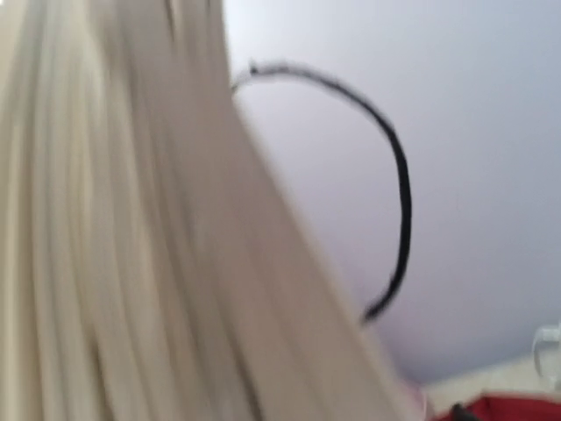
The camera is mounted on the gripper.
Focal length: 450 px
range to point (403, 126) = 71.9cm
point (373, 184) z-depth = 73.5cm
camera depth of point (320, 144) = 73.0cm
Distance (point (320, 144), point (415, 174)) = 16.9cm
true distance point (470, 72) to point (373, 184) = 25.3cm
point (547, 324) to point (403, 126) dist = 46.6cm
